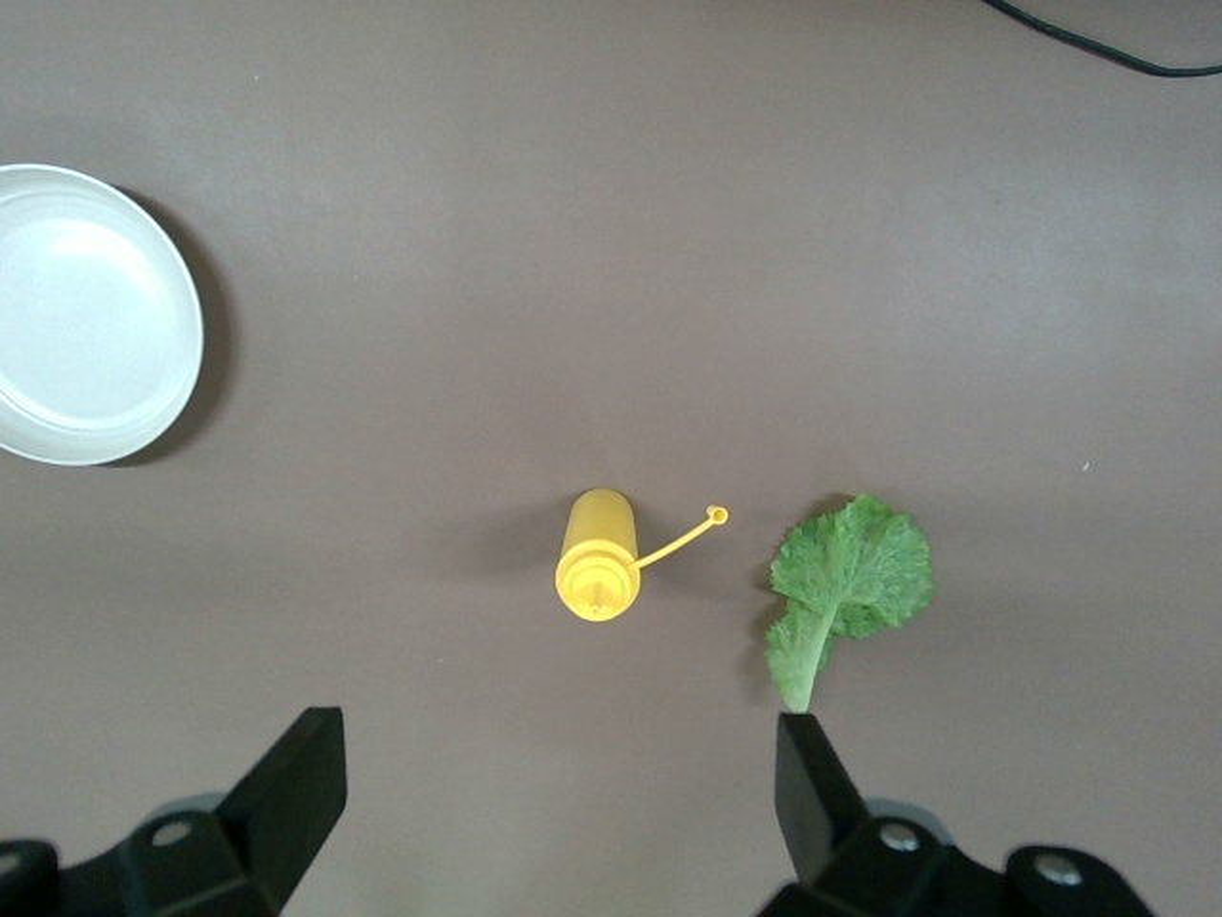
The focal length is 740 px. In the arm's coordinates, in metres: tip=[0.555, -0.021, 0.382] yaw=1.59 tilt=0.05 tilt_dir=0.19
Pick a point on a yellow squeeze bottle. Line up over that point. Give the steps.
Yellow squeeze bottle: at (600, 564)
Where the gripper would land: (591, 456)
Error right in the image ≈ 0.007 m
Error up in the image ≈ -0.035 m
Image right, in the arm's axes = (cos(yaw), sin(yaw)) = (cos(1.59), sin(1.59)) = (-0.019, 1.000)
Image up, in the arm's axes = (-sin(yaw), cos(yaw)) = (-1.000, -0.019)
Move = error right × image right + error up × image up = 0.007 × (-0.019, 1.000) + (-0.035) × (-1.000, -0.019) = (0.035, 0.008) m
Target = tip + move = (0.555, -0.021) + (0.035, 0.008) = (0.590, -0.013) m
Distance to move = √(0.035² + 0.008²) = 0.036 m
Lined up to begin with (within 0.02 m)? 0.036 ≥ 0.02, so no
